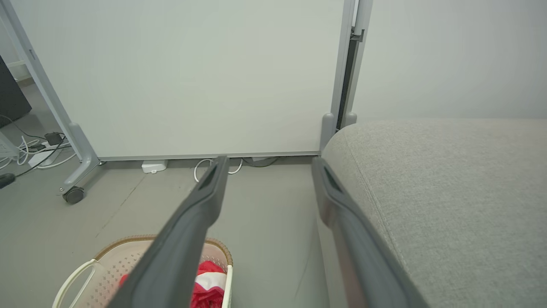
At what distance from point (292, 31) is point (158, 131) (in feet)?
1.897

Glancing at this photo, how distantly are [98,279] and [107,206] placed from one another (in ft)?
1.307

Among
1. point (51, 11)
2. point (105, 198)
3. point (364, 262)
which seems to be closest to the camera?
point (364, 262)

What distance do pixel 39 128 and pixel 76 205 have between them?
3.483 ft

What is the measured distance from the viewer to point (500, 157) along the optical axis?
28.6 cm

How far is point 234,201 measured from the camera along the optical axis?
2.380 feet

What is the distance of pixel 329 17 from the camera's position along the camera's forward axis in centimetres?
56.9

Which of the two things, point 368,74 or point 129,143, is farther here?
point 129,143

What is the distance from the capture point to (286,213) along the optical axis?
678mm

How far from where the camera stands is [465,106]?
0.702 m

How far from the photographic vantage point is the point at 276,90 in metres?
0.684

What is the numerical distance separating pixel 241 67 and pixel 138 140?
1.631 ft

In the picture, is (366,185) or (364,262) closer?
(364,262)

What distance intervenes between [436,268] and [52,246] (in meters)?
0.933

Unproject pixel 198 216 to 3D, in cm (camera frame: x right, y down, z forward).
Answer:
(-2.6, 2.3, 7.4)

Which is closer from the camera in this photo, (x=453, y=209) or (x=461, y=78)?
(x=453, y=209)

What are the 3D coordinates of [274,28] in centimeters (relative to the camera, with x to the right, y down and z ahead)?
(0.7, -35.1, 58.4)

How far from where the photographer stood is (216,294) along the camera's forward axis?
374mm

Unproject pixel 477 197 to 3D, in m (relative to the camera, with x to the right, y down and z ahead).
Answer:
(0.242, 0.053, 0.234)

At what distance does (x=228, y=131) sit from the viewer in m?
0.773

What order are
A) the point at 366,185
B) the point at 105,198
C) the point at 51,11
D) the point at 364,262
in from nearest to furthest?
1. the point at 364,262
2. the point at 366,185
3. the point at 51,11
4. the point at 105,198

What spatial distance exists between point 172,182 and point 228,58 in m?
0.513

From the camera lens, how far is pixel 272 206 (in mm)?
704
